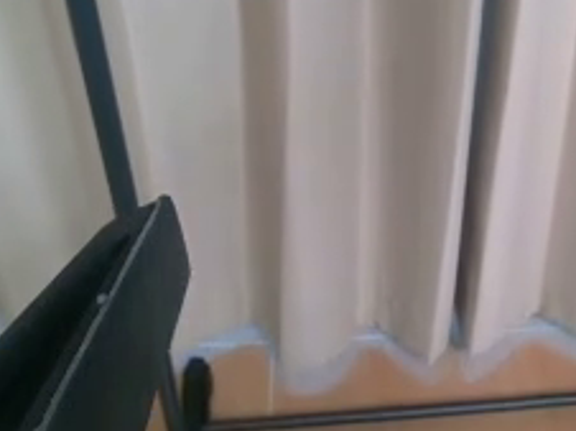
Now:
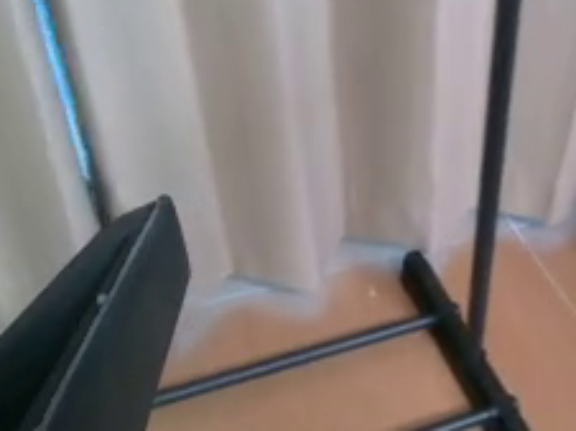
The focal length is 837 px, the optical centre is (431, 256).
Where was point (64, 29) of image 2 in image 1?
[493, 116]
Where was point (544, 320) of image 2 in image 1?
out of view
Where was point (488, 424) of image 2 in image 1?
out of view
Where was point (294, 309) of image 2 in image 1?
out of view
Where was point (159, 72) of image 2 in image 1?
[541, 151]
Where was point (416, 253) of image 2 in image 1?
out of view
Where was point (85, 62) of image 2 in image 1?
[499, 142]
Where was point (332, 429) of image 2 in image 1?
out of view
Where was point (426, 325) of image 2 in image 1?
out of view
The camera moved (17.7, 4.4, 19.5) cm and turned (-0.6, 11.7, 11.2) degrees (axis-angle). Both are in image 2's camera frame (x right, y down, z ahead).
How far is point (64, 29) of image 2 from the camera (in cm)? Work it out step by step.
In image 1: (493, 116)
Lens distortion: small
Corrected for the turn = (493, 116) rotated by (0.6, -11.7, -11.2) degrees = (293, 113)
Shift in x = 293 - 64 = 229 px
Pixels from centre = 293 - 431 = -138 px
Depth = (focal length · move right - pixels from centre · move ahead) / shift = (837 · 17.7 - (-138) · 19.5) / 229 = (14814.9 - (-2691)) / 229 = 17505.9 / 229 = 76.4 cm
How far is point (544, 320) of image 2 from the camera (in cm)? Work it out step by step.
In image 1: out of view, so can't triangulate
Depth ≈ 114.2 cm
